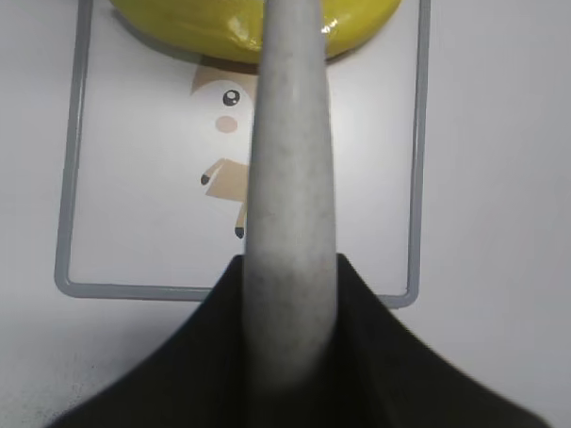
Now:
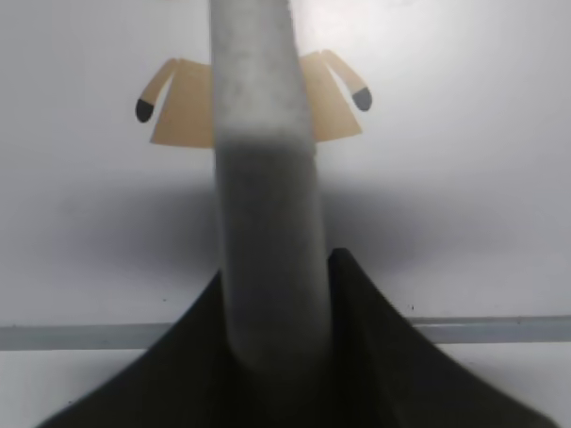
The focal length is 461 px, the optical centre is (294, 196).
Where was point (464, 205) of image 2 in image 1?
[339, 236]
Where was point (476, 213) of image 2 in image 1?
[343, 240]
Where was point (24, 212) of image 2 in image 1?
[132, 220]
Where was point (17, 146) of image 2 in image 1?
[137, 188]
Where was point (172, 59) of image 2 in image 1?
[222, 158]
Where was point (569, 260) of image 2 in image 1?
[379, 263]
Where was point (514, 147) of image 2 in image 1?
[359, 214]
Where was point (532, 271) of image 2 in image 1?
[364, 267]
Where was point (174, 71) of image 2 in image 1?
[223, 163]
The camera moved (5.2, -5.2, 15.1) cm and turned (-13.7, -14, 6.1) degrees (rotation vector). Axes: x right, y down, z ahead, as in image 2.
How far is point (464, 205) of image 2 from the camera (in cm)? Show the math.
Same point in image 1: (339, 236)
Lens distortion: small
Without the rotation = (339, 236) rotated by (13.7, 14, -6.1) degrees = (458, 112)
Shift in y = 112 − 205 = -93 px
Pixels from centre = 112 − 196 = -84 px
Depth = (focal length × move down − pixels from centre × move ahead) / shift = (461 × (-5.2) − (-84) × 15.1) / (-93) = (-2397.2 − (-1268.4)) / (-93) = -1128.8 / (-93) = 12.1 cm
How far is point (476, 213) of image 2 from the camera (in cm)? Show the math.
Same point in image 1: (343, 240)
Lens distortion: small
Without the rotation = (343, 240) rotated by (13.7, 14, -6.1) degrees = (462, 116)
Shift in y = 116 − 213 = -97 px
Pixels from centre = 116 − 196 = -80 px
Depth = (focal length × move down − pixels from centre × move ahead) / shift = (461 × (-5.2) − (-80) × 15.1) / (-97) = (-2397.2 − (-1208)) / (-97) = -1189.2 / (-97) = 12.3 cm
